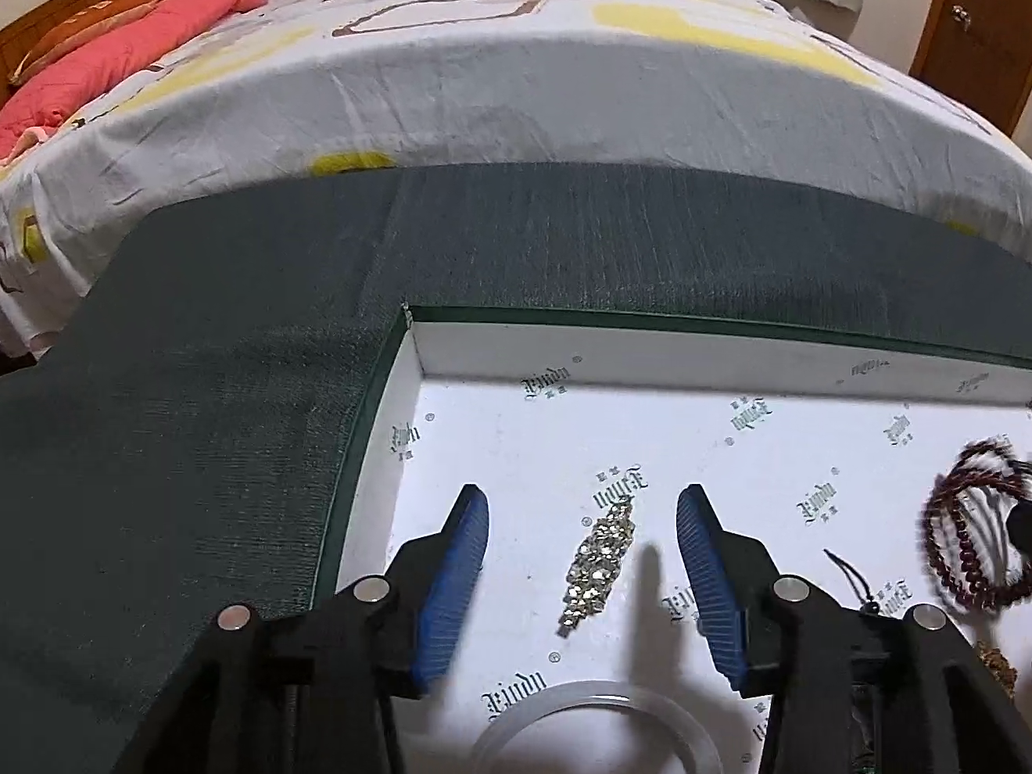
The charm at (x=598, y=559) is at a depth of 14 centimetres.
